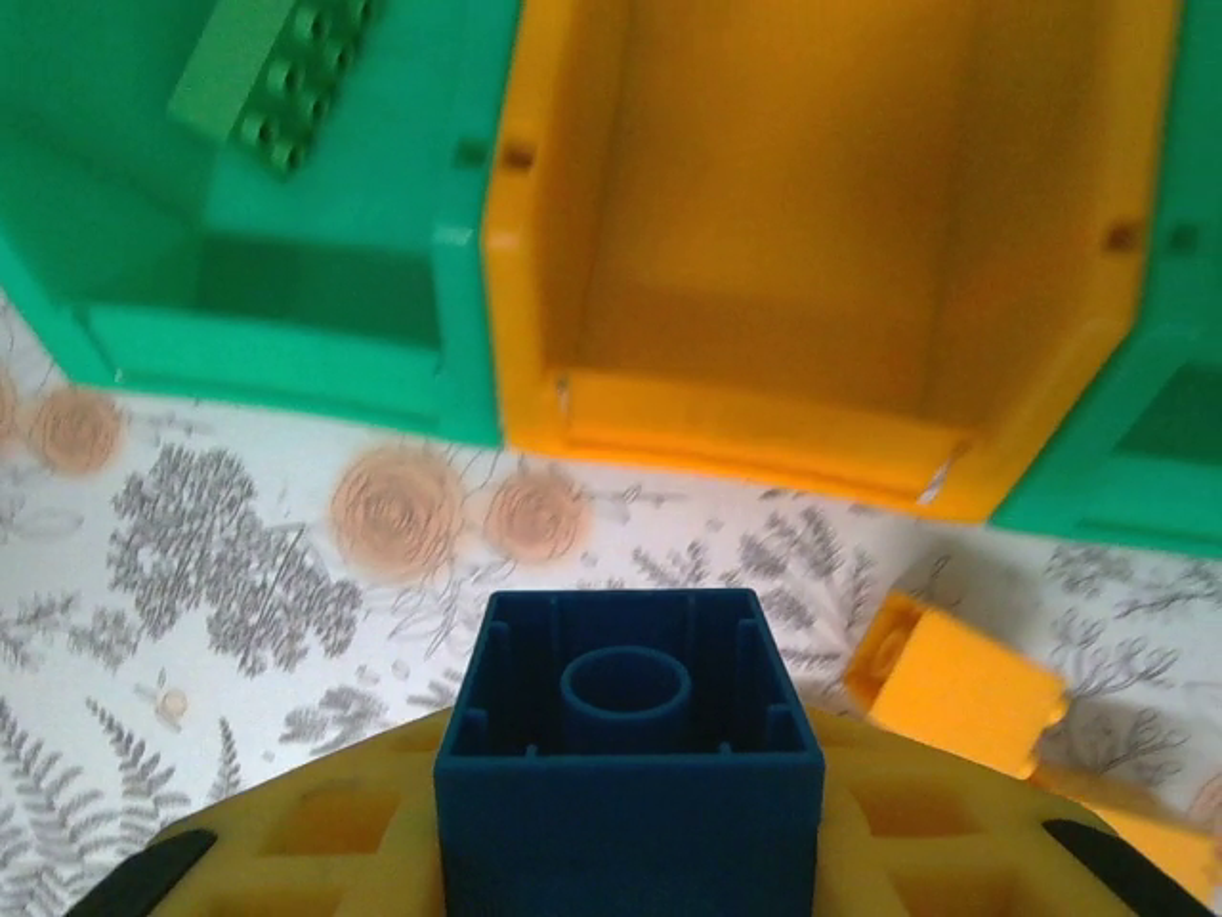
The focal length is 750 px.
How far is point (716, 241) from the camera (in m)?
0.214
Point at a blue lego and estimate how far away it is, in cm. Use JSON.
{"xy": [631, 765], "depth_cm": 6.4}
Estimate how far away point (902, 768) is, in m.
0.072
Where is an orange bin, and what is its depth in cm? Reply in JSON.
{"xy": [812, 243], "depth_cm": 21.3}
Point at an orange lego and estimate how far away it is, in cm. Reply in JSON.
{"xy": [930, 679], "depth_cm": 18.2}
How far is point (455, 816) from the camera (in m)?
0.064
